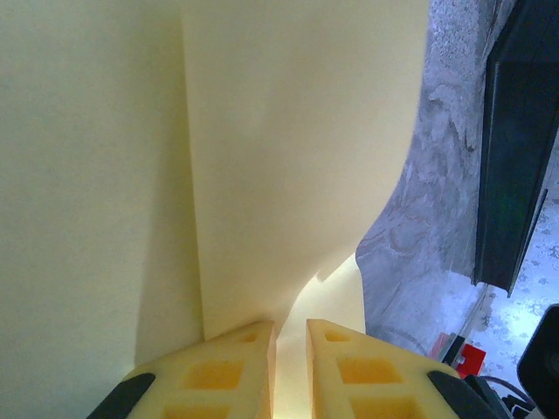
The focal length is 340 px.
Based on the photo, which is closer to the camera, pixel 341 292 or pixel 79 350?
pixel 79 350

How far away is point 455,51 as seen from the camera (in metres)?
0.158

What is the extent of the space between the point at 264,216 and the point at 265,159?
0.013 metres

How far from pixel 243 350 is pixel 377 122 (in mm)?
78

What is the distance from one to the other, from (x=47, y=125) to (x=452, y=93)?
17.9 centimetres

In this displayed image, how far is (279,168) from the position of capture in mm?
78

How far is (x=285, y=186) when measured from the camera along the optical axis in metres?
0.081

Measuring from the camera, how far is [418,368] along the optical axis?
6.4 cm

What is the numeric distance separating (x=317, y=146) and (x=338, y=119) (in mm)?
11

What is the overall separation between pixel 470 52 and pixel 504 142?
104 millimetres

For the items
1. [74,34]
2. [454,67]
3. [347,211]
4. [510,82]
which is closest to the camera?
[74,34]

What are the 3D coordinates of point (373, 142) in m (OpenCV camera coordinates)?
(0.029, -0.022, 0.110)

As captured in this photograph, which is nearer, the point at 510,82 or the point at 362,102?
the point at 362,102

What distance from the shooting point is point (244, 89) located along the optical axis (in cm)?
6.5

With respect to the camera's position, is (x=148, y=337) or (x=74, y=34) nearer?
(x=74, y=34)

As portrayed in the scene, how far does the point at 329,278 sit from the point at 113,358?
6.8cm

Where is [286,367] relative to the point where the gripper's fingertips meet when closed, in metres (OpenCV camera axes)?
(-0.001, 0.013, 0.010)

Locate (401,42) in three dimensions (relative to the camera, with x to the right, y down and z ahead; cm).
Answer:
(3.7, -5.3, 10.8)

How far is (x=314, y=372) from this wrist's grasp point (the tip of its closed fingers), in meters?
0.028

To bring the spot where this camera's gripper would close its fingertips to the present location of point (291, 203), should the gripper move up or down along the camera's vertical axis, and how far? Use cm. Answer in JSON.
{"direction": "up", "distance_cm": 3.7}

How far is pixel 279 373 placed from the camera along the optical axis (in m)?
0.101

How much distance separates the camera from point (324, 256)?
10.3 centimetres

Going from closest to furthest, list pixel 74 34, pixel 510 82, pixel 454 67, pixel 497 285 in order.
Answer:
1. pixel 74 34
2. pixel 454 67
3. pixel 510 82
4. pixel 497 285

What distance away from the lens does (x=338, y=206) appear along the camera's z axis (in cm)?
10.3

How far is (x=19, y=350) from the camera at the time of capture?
4.9 centimetres

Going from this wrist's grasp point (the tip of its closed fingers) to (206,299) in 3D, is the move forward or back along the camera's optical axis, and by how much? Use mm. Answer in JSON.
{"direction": "back", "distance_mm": 18}

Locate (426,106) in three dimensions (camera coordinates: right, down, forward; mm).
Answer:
(62, -45, 148)
